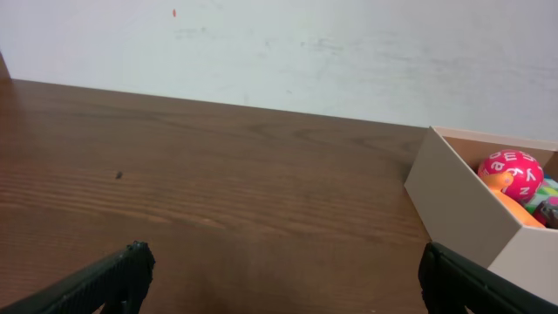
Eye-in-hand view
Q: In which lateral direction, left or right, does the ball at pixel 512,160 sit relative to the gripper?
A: right
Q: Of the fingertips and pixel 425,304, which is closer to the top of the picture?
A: the fingertips
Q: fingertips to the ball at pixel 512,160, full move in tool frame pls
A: right by 271 mm, then down by 76 mm, then forward by 224 mm
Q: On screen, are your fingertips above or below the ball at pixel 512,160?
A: below
